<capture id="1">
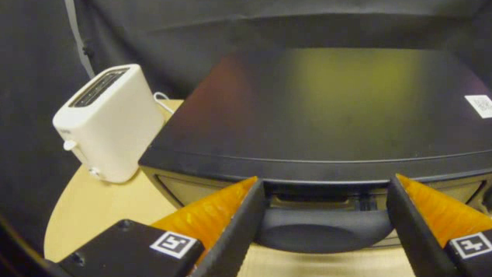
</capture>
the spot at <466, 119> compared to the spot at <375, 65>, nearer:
spot at <466, 119>
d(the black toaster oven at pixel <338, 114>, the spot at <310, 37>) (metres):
0.45
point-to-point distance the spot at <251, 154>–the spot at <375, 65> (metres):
0.18
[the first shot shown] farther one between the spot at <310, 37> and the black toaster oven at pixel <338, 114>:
spot at <310, 37>
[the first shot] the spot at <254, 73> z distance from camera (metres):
0.27
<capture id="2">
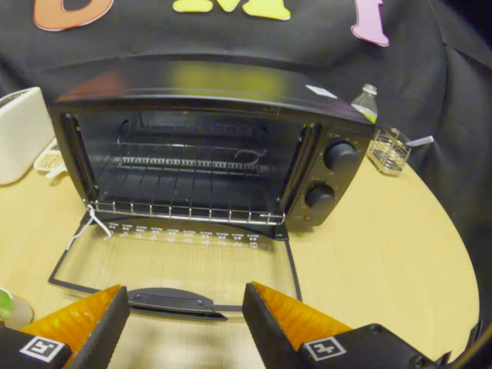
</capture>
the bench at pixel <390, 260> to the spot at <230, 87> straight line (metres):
0.36
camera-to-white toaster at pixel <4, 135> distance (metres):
0.26
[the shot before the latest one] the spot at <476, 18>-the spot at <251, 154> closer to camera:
spot at <251, 154>
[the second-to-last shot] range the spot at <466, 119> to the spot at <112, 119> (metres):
0.49
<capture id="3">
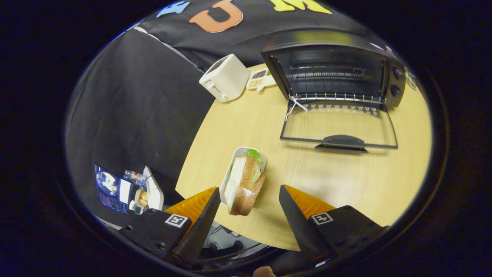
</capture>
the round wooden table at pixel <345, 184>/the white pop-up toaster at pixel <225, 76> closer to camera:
round wooden table
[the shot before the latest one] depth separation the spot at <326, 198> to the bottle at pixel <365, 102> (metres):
0.17
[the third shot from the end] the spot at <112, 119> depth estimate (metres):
0.41
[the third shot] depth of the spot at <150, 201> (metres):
0.47
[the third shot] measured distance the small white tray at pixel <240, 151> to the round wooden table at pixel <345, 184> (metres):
0.26
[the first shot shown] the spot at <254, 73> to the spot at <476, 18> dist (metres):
0.63
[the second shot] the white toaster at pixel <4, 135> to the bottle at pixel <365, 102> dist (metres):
0.70
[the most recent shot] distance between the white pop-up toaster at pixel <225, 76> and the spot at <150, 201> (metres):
0.82
